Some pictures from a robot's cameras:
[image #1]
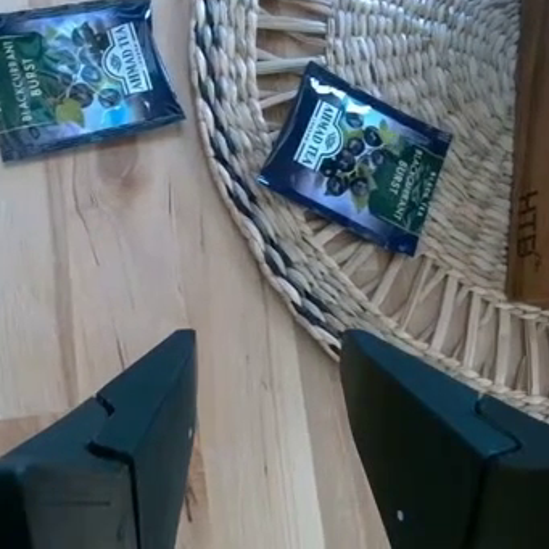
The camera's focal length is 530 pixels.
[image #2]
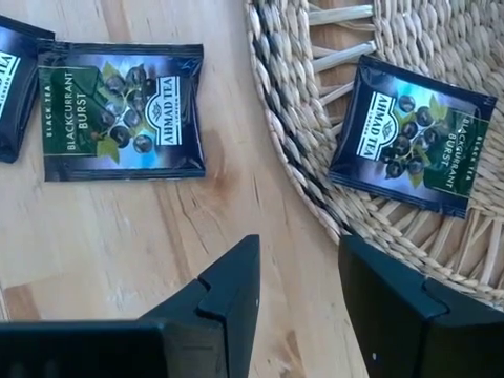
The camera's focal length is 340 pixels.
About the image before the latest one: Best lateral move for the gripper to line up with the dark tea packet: left.
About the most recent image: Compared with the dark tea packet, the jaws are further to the left in the image.
